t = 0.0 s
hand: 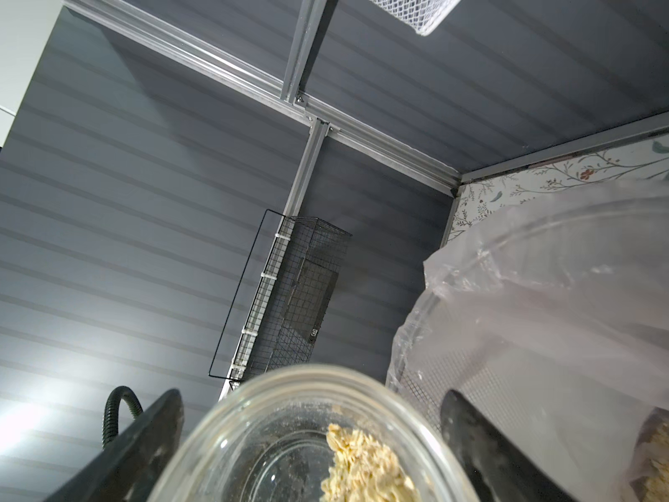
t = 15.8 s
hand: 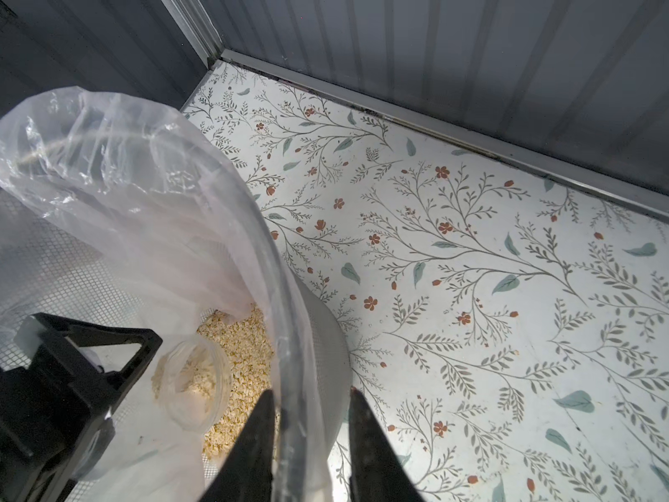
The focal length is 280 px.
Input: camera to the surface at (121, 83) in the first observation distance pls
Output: The surface at (121, 83) in the first observation sits about 54.6 centimeters away.
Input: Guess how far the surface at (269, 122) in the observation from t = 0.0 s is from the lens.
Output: 63.1 centimeters or so.
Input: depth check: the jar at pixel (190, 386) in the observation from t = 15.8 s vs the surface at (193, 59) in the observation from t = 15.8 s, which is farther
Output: It would be the surface at (193, 59) in the observation from t = 15.8 s.
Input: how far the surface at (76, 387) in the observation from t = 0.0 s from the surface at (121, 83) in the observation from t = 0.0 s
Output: Just about 58.6 centimeters.
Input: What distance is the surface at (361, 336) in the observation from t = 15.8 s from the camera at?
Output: It's roughly 35.9 centimeters from the lens.
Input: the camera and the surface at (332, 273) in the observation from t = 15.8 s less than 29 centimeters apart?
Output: nope
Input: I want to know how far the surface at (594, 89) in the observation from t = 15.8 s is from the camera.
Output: It's 28.7 centimeters away.
